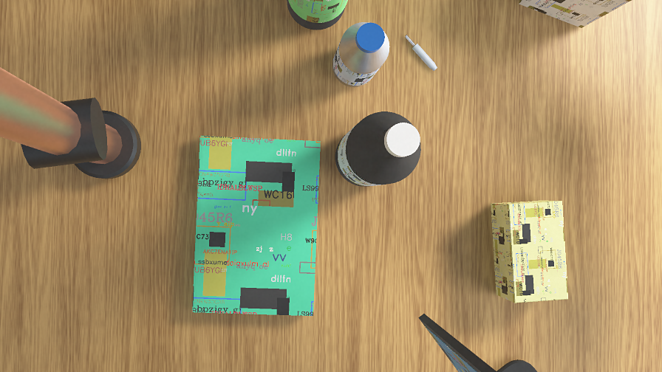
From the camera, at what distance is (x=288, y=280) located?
930 mm

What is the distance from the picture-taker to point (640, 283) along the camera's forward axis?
3.247 ft

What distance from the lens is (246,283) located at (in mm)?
926

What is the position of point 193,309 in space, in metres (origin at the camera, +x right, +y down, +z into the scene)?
(-0.169, 0.152, 0.921)

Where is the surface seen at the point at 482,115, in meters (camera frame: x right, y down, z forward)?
(0.198, -0.092, 0.978)

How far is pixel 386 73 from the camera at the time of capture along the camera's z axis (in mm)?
970

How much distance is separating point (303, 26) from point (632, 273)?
541 mm

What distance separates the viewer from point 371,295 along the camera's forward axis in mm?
964

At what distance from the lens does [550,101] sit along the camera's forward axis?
38.77 inches

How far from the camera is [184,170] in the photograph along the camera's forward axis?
0.95m

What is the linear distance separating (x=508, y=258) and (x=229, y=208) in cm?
34.8

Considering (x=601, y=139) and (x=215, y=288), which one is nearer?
(x=215, y=288)

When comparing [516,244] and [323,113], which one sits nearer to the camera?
[516,244]

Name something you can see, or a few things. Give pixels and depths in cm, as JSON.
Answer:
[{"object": "box", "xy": [529, 251], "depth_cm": 90.1}, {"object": "plug", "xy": [422, 54], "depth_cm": 96.4}, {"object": "bottle", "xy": [360, 54], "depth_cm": 81.6}, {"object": "book", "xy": [256, 226], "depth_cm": 92.8}]

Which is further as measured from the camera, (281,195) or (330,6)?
(281,195)

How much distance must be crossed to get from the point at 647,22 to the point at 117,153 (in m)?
0.71

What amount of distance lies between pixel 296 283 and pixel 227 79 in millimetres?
274

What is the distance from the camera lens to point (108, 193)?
3.093ft
